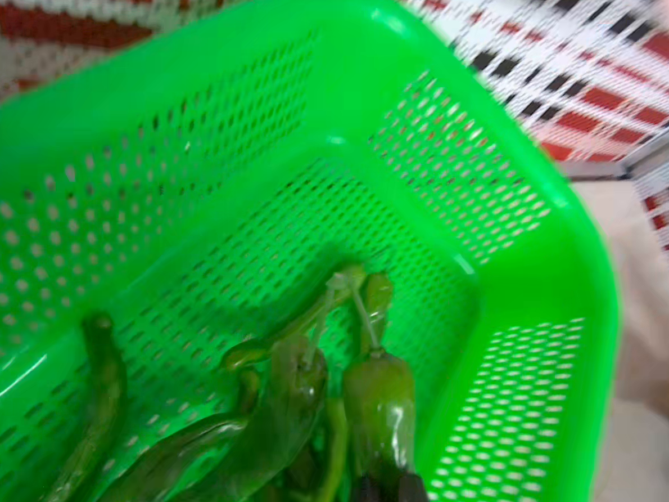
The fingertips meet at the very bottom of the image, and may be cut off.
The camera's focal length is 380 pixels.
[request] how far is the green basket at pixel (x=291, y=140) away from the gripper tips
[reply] Approximately 22.8cm.
